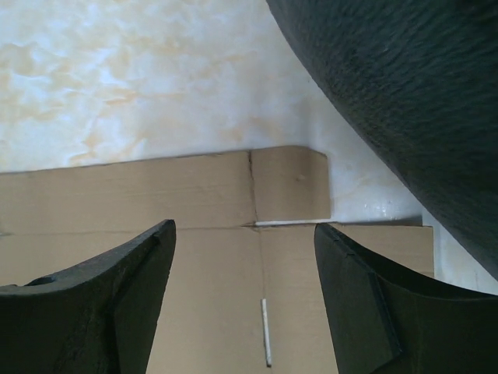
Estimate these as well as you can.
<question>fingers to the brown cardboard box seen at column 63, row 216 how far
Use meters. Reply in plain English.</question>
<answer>The brown cardboard box seen at column 63, row 216 lies roughly 0.212 m from the fingertips.</answer>
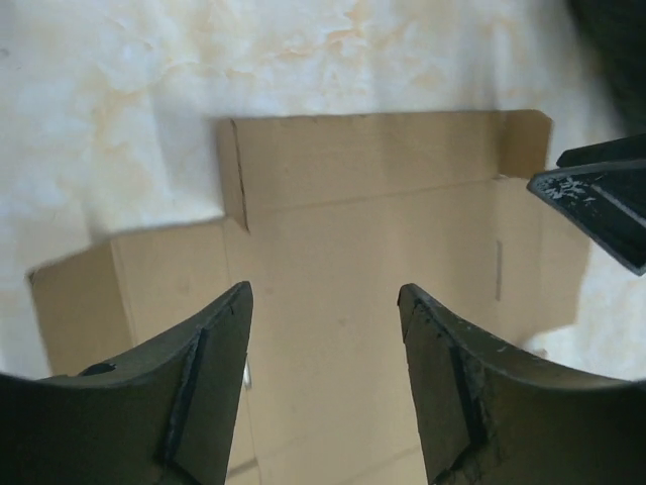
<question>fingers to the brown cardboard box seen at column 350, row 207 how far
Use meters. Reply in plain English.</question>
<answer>The brown cardboard box seen at column 350, row 207 lies roughly 0.150 m from the fingertips.</answer>
